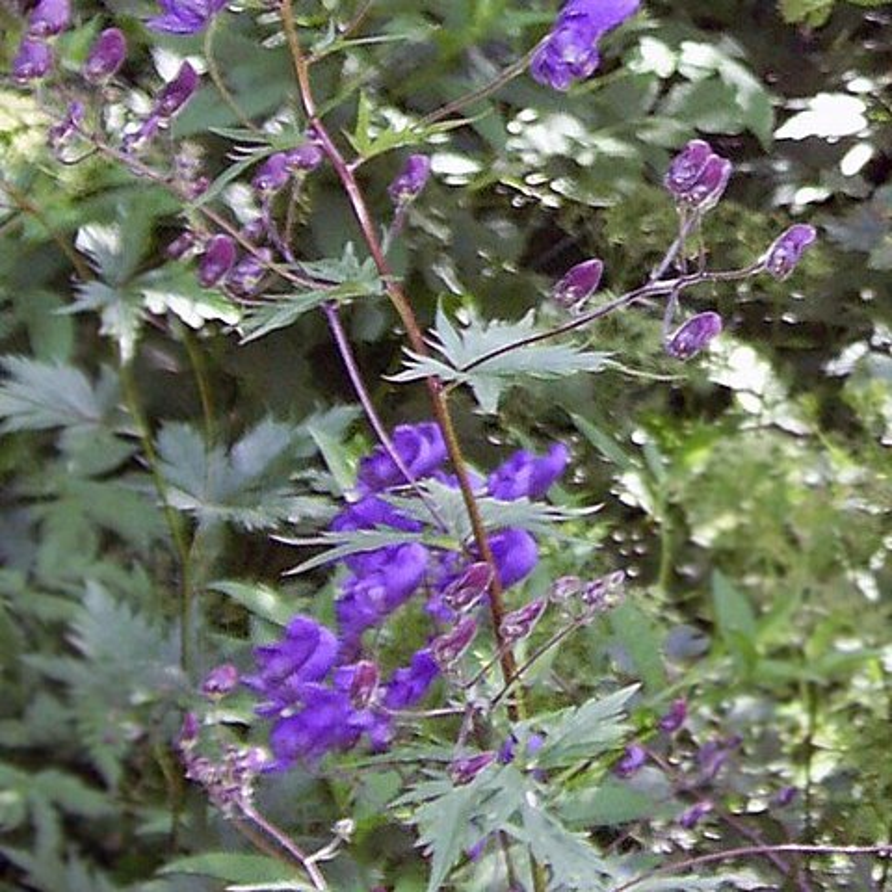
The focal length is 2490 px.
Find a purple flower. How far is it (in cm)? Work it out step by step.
Pixel: (380, 590)
Edges: (341, 630), (422, 545)
Size in pixels = sqrt((422 - 341)**2 + (630 - 545)**2) = 117 px
Real size ~ 3.6 cm
Depth = focal length * real size / size in pixels = 2490 * 3.6 / 117 = 76.6 cm
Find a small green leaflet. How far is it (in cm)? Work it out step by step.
Pixel: (497, 365)
Edges: (407, 355), (606, 357)
Size in pixels = sqrt((606 - 407)**2 + (357 - 355)**2) = 199 px
Real size ~ 5.6 cm
Depth = focal length * real size / size in pixels = 2490 * 5.6 / 199 = 70.1 cm
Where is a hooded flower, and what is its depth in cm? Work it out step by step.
Pixel: (409, 452)
Edges: (359, 484), (441, 433)
Size in pixels = sqrt((441 - 359)**2 + (484 - 433)**2) = 97 px
Real size ~ 3.0 cm
Depth = focal length * real size / size in pixels = 2490 * 3.0 / 97 = 77.0 cm
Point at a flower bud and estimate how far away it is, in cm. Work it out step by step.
Pixel: (697, 175)
Edges: (690, 207), (708, 144)
Size in pixels = sqrt((708 - 690)**2 + (207 - 144)**2) = 66 px
Real size ~ 1.8 cm
Depth = focal length * real size / size in pixels = 2490 * 1.8 / 66 = 67.9 cm
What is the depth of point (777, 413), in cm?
99.7
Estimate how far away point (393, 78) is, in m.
0.902
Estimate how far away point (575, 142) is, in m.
0.918
